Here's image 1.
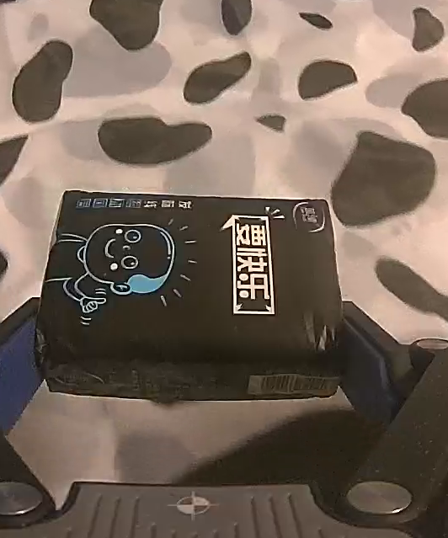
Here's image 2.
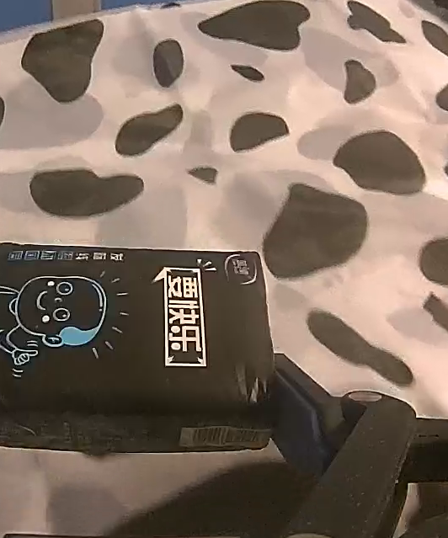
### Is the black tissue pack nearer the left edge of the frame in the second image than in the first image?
Yes.

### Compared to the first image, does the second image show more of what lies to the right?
Yes.

